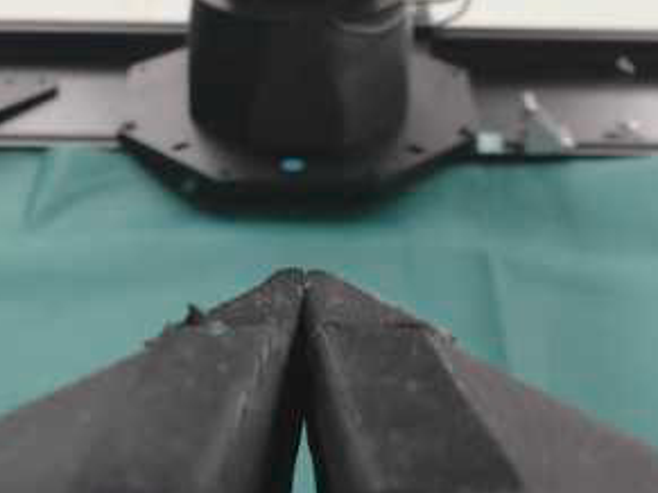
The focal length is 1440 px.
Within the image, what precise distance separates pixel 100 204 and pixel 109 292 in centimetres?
6.7

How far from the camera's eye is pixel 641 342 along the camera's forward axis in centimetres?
58.5

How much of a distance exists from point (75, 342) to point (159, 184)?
0.124 metres

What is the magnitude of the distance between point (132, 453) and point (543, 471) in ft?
0.066

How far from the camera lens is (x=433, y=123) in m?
0.707

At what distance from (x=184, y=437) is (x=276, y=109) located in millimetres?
588

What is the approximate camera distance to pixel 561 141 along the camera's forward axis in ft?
2.334

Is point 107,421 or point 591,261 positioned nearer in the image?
point 107,421

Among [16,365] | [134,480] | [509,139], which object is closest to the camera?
[134,480]

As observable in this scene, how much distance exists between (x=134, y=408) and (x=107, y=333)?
49.4 centimetres

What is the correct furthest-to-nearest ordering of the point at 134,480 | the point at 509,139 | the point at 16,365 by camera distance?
the point at 509,139 > the point at 16,365 > the point at 134,480

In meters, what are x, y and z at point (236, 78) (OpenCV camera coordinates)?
(-0.042, -0.077, 0.657)

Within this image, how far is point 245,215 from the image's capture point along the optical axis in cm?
64.8

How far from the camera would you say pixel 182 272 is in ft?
1.983

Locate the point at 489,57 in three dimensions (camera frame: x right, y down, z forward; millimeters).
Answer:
(90, -106, 812)

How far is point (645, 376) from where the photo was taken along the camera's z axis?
0.566m

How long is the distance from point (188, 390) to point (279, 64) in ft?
1.875

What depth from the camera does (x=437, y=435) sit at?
0.075 metres

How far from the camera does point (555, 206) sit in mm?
666

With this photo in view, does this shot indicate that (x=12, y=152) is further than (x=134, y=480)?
Yes

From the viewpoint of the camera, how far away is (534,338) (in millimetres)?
581

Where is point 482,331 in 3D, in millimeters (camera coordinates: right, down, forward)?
(62, 34, 580)
